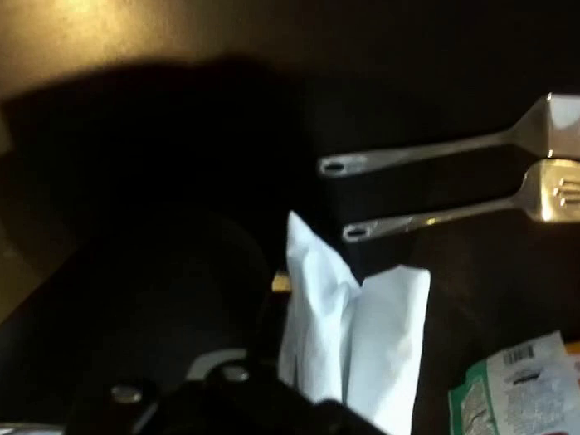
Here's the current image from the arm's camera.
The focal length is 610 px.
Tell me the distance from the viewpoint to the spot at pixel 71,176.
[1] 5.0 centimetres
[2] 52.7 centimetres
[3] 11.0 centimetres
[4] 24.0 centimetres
[2] 52.7 centimetres
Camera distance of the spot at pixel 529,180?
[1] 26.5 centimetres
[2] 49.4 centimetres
[2] 49.4 centimetres
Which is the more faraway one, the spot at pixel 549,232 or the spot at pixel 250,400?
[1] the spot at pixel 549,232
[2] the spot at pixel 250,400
[1] the spot at pixel 549,232
